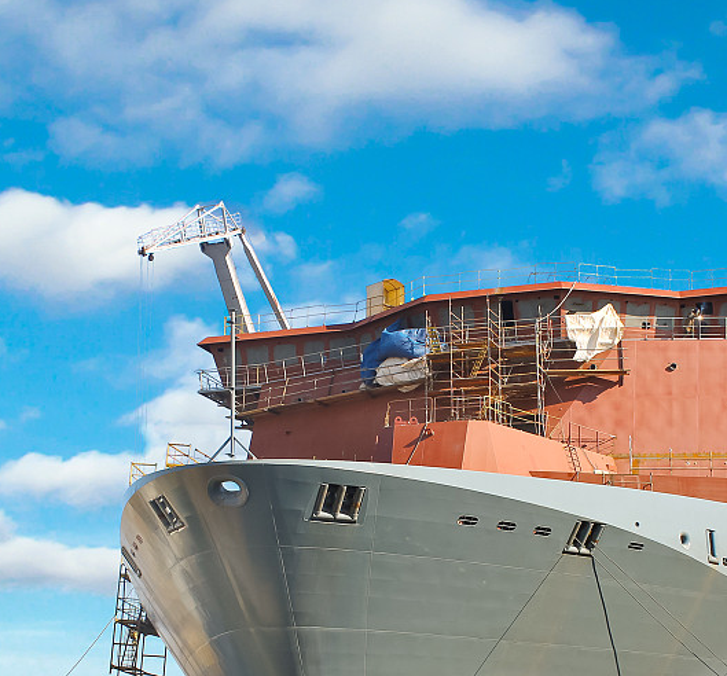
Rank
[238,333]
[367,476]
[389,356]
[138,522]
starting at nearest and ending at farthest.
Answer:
1. [367,476]
2. [138,522]
3. [389,356]
4. [238,333]

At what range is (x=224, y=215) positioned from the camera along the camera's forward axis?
29.9 meters

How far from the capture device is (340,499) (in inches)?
621

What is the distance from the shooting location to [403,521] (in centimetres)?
1580

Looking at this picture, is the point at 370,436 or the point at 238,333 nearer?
the point at 370,436

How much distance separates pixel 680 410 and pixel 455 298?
5.20 m

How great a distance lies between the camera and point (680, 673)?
1729cm

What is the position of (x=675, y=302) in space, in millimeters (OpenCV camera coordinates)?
(6724, -752, 24673)

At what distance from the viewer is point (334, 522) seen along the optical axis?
15837 mm

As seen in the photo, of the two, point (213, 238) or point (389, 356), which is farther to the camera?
point (213, 238)

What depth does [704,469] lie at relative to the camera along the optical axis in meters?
21.6

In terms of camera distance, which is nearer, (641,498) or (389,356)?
(641,498)

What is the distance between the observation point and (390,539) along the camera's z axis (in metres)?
15.8

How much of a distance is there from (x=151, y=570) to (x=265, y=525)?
12.0 ft

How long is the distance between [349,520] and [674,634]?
5.48 m

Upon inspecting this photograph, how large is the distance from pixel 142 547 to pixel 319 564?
4.31 meters

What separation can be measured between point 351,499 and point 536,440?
521 centimetres

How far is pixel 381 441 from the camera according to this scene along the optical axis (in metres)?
20.4

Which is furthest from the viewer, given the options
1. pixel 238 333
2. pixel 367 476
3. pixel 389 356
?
pixel 238 333

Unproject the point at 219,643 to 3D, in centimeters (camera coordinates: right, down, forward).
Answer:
(-218, 462, 1725)

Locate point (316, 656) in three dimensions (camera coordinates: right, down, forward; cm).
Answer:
(-65, 440, 1576)

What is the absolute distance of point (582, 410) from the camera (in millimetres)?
22573

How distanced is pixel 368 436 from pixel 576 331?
187 inches
